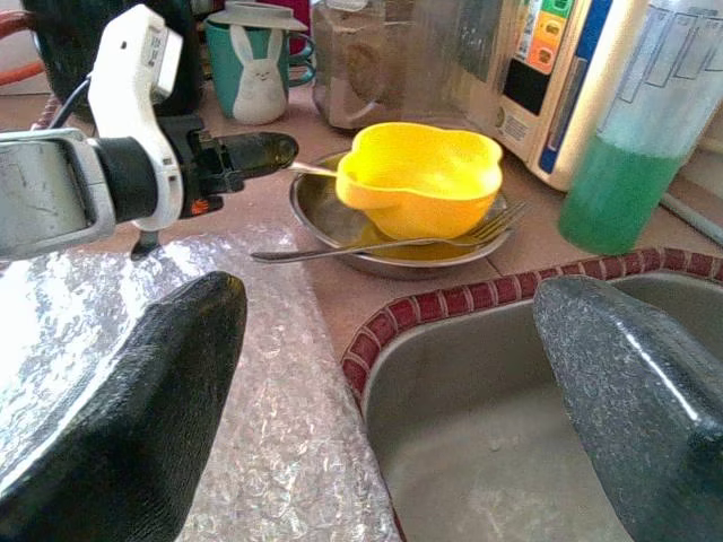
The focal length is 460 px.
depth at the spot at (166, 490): 6.3 cm
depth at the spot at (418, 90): 44.1 cm
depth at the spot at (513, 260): 33.7 cm
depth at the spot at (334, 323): 27.3 cm
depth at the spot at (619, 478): 7.1 cm
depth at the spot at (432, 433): 37.2 cm
